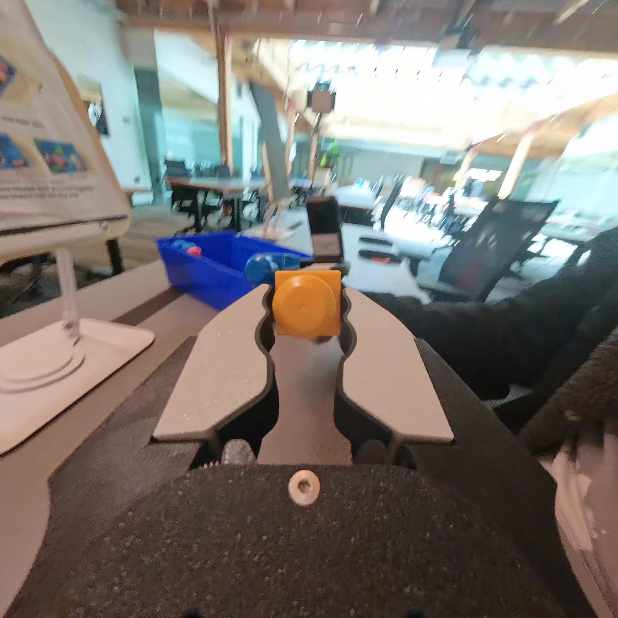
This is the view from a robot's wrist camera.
Query: Check: the orange one-stud block at (307, 303) nearer than 20cm to camera? True or false?
Result: True.
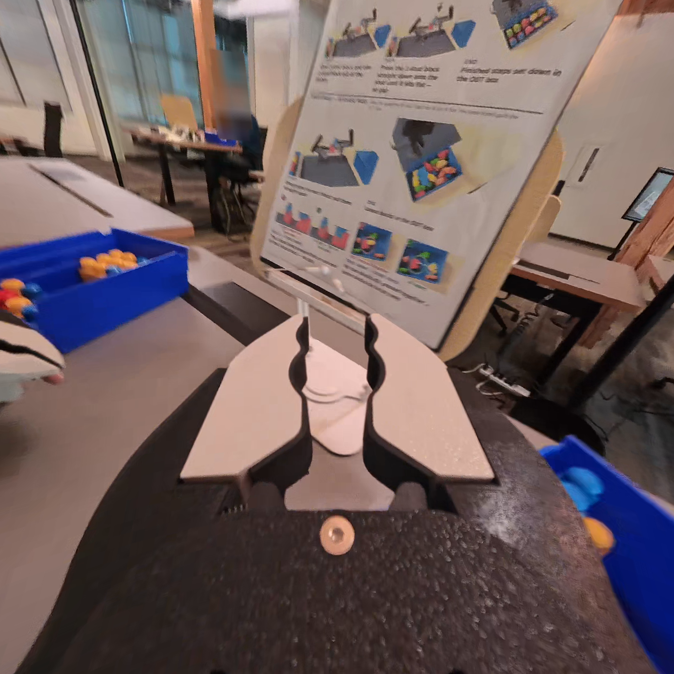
Query: Check: the blue bin at (120, 291) nearer than 30cm to camera? True or false?
Result: False.
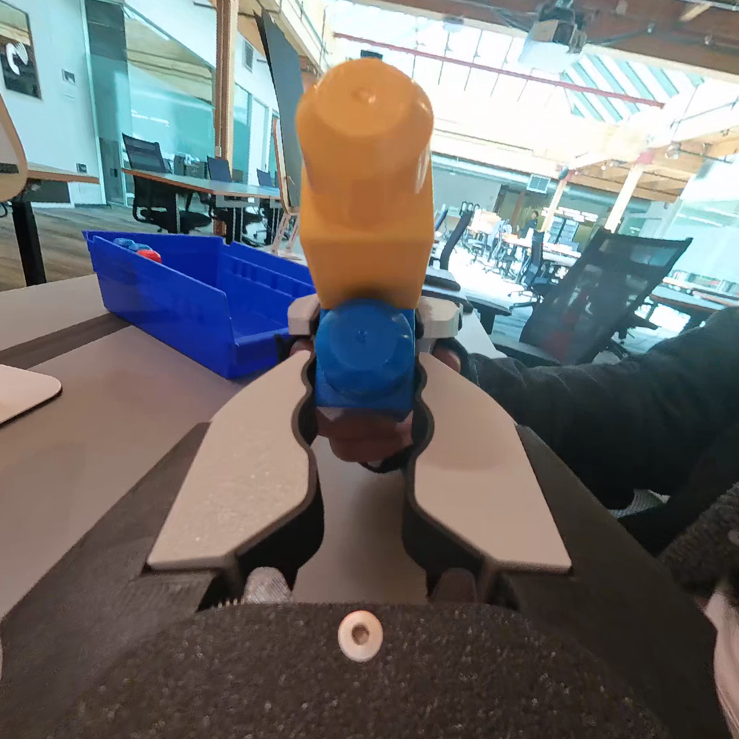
Query: Check: pixel (99, 560) nearer than 10cm to camera? True or false?
Result: True.
